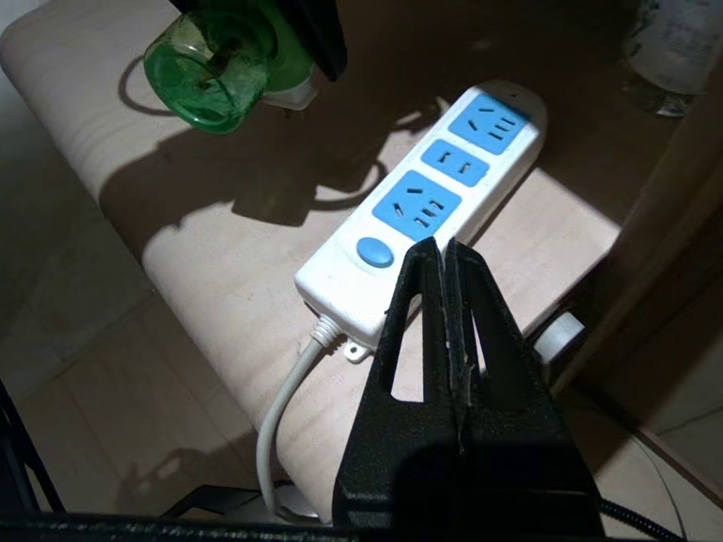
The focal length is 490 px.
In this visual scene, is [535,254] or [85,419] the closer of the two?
[535,254]

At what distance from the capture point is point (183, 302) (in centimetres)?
29.1

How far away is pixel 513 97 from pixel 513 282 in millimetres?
111

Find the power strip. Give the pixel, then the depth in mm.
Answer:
(432, 203), 257 mm

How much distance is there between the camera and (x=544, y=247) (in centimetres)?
26.2

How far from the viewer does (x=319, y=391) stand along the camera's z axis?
242mm

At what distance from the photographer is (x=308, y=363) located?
247 mm

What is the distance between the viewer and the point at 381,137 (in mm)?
328

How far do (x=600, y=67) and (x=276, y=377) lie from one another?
0.960 feet

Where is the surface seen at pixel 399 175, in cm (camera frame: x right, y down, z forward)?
(2.1, -5.3, 26.8)

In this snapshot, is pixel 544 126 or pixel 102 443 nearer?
pixel 544 126

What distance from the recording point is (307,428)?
0.766 ft

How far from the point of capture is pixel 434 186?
0.260 meters

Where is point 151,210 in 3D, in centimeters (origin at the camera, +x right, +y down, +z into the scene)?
(-13.7, -4.0, 33.1)

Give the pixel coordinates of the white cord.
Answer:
(277, 403)

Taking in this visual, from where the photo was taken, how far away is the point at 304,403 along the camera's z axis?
0.790 feet

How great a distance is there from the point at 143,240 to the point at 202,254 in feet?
0.154

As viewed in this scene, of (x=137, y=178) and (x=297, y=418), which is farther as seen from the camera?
(x=137, y=178)

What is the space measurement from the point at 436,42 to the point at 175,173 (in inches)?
8.42
